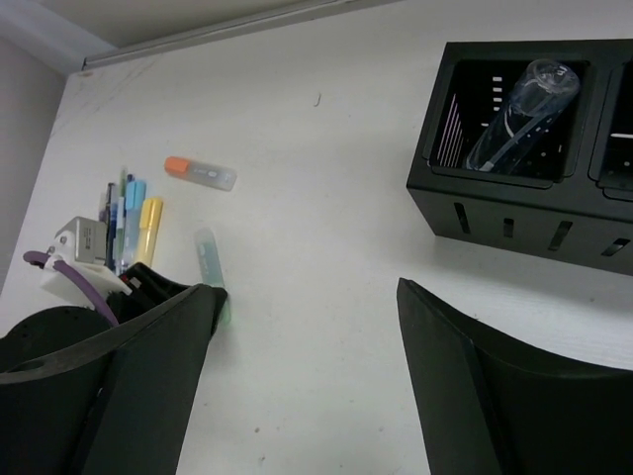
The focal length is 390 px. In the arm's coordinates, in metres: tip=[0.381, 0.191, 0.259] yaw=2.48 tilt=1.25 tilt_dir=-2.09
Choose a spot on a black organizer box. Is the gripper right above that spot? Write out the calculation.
Black organizer box: pixel (514, 213)
Going straight down, the gripper lands at: (422, 340)
Gap right in the picture ≈ 0.084 m
Gap up in the picture ≈ 0.062 m
Picture right, in the arm's axes = (cos(yaw), sin(yaw)) = (cos(2.48), sin(2.48)) = (-0.789, 0.614)
Picture up, in the arm's axes = (-sin(yaw), cos(yaw)) = (-0.614, -0.789)
Move = gap right × picture right + gap up × picture up = 0.084 × (-0.789, 0.614) + 0.062 × (-0.614, -0.789) = (-0.104, 0.003) m
New position = tip + move = (0.381, 0.191) + (-0.104, 0.003) = (0.277, 0.194) m
Distance to move = √((-0.104)² + 0.003²) = 0.104 m
Lined up (within 0.02 m)? 0.104 ≥ 0.02, so no
